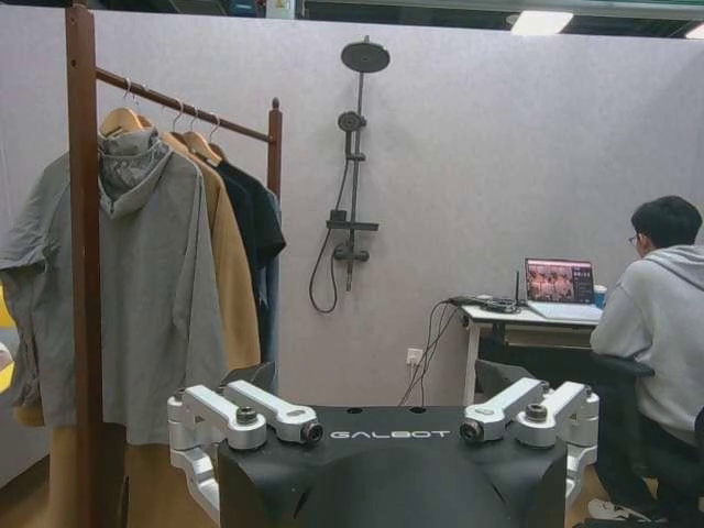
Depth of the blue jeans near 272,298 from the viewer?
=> By my estimate, the blue jeans near 272,298 are 4.0 feet from the camera.
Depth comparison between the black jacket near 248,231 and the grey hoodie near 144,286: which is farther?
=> Out of the black jacket near 248,231 and the grey hoodie near 144,286, the one further from the camera is the black jacket.
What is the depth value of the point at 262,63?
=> The point at 262,63 lies at roughly 7.7 feet from the camera.
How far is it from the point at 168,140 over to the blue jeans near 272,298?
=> Taking depth into account, the point at 168,140 and the blue jeans near 272,298 are 1.6 feet apart.
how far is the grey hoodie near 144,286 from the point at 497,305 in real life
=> From the point at 497,305 to the grey hoodie near 144,286 it is 5.3 feet.
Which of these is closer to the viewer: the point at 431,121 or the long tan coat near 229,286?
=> Of the point at 431,121 and the long tan coat near 229,286, the camera is closer to the long tan coat near 229,286.
